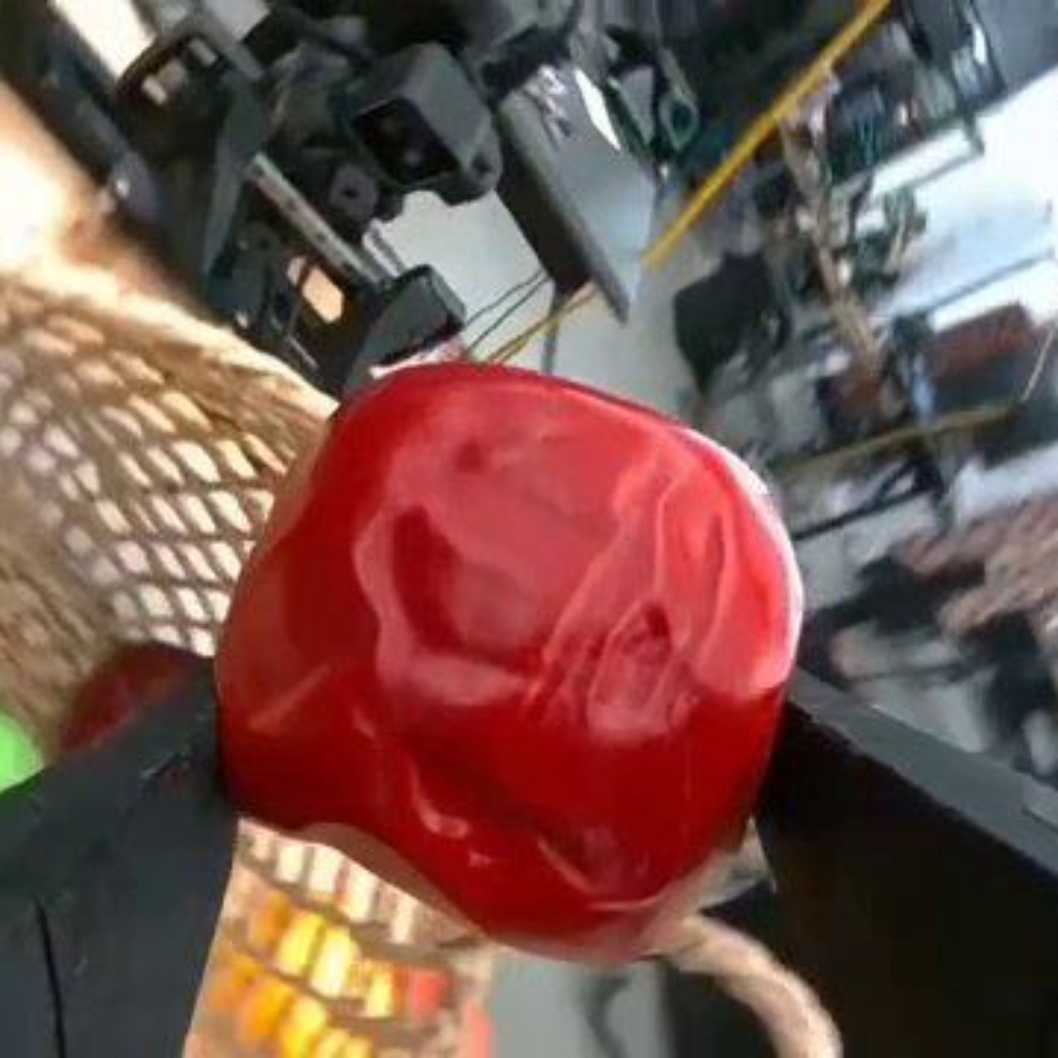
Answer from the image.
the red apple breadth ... 5 cm.
